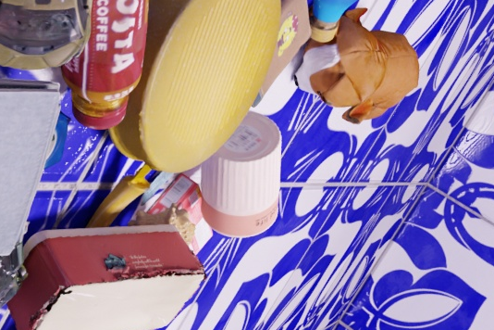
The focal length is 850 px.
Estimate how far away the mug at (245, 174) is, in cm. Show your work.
Edge pixels: (248, 112), (243, 237)
True span: about 12.9 cm
Span in pixels = sqrt((248 - 243)^2 + (237 - 112)^2) = 125 px
Distance from the camera = focal length * true span / span in pixels = 850 * 12.9 / 125 = 87.7 cm
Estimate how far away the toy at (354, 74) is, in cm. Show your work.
Edge pixels: (309, 40), (398, 103)
True span: about 12.9 cm
Span in pixels = sqrt((398 - 309)^2 + (103 - 40)^2) = 109 px
Distance from the camera = focal length * true span / span in pixels = 850 * 12.9 / 109 = 100.6 cm
